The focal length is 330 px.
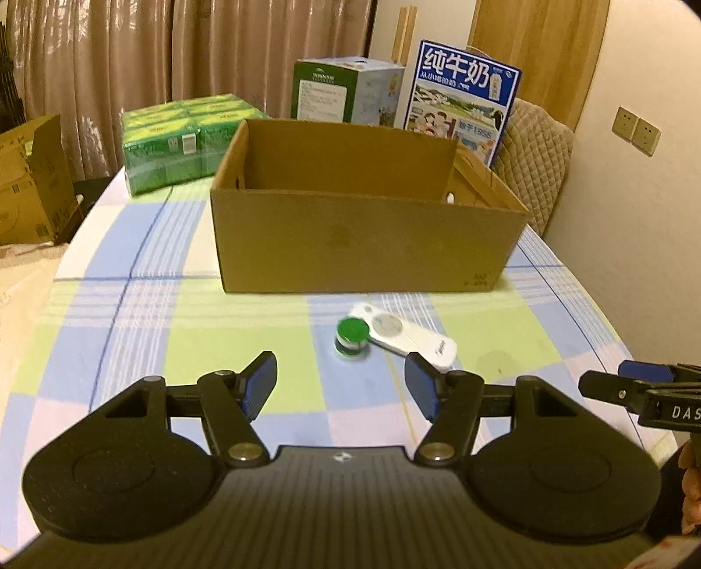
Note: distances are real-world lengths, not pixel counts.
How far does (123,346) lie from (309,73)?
1.646 feet

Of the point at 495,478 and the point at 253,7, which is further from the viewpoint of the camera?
the point at 253,7

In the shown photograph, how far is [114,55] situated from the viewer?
3.039 feet

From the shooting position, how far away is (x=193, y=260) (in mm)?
376

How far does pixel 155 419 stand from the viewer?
6.6cm

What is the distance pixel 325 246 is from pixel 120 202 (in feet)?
1.268

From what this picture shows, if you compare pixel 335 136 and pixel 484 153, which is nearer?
pixel 335 136

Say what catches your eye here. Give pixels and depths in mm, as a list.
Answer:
- white remote (405, 337): 318 mm
- cardboard box (359, 244): 319 mm
- green-capped jar (351, 335): 289 mm

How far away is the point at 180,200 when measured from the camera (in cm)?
46.6

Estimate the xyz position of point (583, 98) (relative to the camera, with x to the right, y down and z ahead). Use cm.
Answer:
(77.9, -58.5, 71.6)

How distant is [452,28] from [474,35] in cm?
10.1

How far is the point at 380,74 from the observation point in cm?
52.9

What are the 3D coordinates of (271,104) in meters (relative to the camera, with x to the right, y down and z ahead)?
(-0.324, -0.800, 1.321)

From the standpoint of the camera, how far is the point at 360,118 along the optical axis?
0.537 m

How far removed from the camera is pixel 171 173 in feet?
1.553

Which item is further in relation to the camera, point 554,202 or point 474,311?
point 554,202

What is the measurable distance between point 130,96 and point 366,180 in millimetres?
1383

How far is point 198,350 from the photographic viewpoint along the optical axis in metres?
0.288
